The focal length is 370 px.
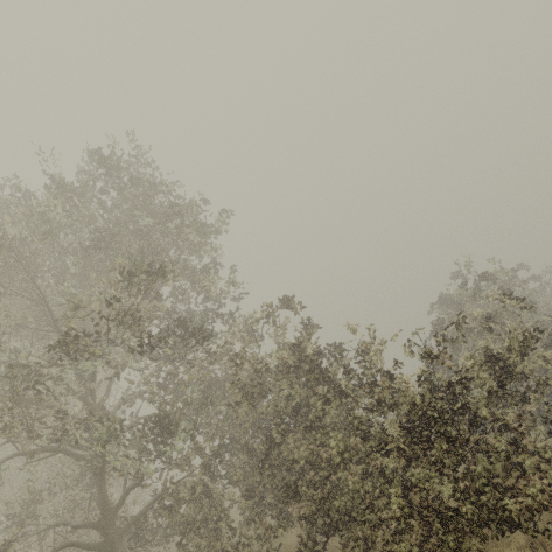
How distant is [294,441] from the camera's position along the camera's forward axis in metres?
8.12

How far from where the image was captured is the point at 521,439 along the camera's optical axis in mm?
5963

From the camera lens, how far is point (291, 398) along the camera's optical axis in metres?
8.31

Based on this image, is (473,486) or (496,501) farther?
(496,501)

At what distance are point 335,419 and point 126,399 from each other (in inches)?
262

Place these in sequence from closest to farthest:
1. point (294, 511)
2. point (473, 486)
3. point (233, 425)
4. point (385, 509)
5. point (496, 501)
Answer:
point (473, 486) < point (496, 501) < point (385, 509) < point (294, 511) < point (233, 425)

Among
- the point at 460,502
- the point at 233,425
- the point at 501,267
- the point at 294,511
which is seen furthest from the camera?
the point at 501,267

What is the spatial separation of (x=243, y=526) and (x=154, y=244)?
7.83m

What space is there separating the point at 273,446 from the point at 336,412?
2205 millimetres

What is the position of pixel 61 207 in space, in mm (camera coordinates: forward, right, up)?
(8773, -4973, 1548)

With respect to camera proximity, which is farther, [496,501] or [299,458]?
[299,458]

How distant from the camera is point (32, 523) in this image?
9156mm

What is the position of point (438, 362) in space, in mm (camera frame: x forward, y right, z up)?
(5871, 2585, -1404)

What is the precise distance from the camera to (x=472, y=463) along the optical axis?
6233 mm

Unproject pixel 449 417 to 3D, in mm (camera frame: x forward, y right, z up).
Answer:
(5672, 2700, -2218)

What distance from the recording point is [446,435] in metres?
5.18

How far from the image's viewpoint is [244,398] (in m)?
7.83

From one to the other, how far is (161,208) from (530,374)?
9.80 meters

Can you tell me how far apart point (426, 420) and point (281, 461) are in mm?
4386

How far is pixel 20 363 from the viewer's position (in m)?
6.55

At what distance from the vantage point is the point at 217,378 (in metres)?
11.8

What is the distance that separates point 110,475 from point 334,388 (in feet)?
29.4

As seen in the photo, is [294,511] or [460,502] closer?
[460,502]
